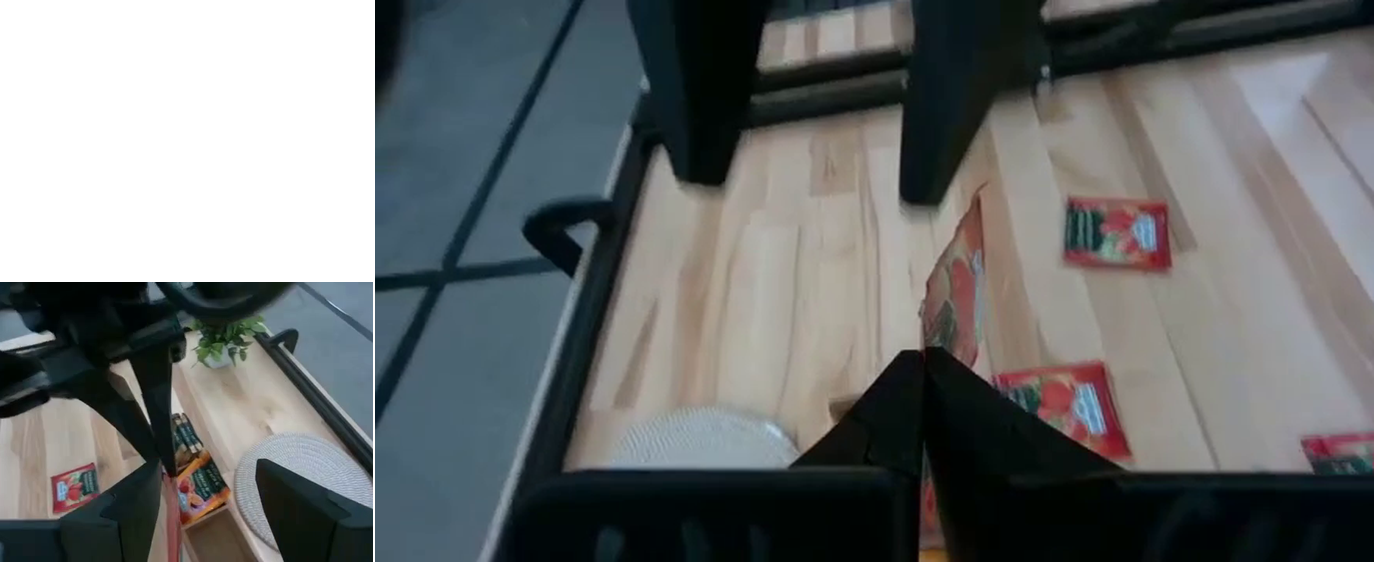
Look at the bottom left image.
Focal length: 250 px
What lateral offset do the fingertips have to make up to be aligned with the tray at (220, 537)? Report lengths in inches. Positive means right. 1.5
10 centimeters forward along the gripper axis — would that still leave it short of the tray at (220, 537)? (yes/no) yes
